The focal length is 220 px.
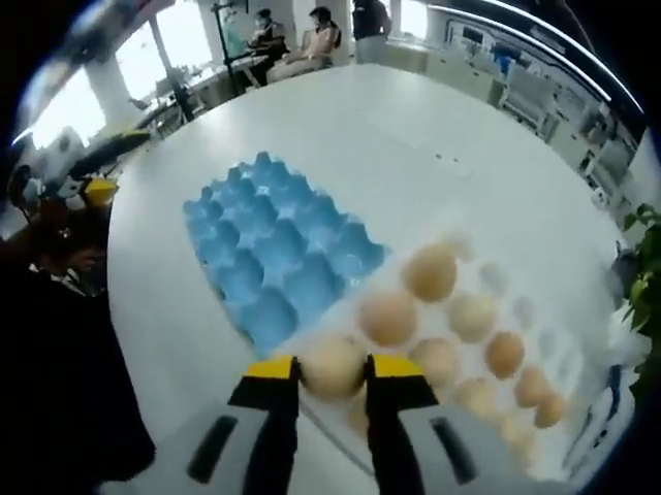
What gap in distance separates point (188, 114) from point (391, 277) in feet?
3.22

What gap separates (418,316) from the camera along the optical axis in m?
0.15

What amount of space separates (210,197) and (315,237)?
0.17 m

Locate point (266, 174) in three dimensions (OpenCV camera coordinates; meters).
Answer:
(-0.088, -0.105, 0.264)

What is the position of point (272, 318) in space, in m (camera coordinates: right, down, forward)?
(-0.051, 0.053, 0.169)

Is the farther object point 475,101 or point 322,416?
point 475,101

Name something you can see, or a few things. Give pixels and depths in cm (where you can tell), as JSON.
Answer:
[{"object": "blue egg tray", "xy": [274, 258], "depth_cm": 19.6}, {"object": "white tray", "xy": [529, 341]}]

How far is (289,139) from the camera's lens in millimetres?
349

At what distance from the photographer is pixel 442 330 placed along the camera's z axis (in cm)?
14.7

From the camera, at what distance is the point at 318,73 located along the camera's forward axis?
63.1 centimetres

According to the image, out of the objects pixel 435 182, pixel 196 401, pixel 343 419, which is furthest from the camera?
pixel 435 182

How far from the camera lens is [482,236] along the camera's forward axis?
0.19m

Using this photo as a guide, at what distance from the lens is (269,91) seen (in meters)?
0.55

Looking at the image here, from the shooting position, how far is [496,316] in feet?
0.45

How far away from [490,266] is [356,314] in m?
0.14

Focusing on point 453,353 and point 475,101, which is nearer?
point 453,353

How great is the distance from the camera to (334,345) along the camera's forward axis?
0.11 metres

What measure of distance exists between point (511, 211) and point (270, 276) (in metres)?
0.34
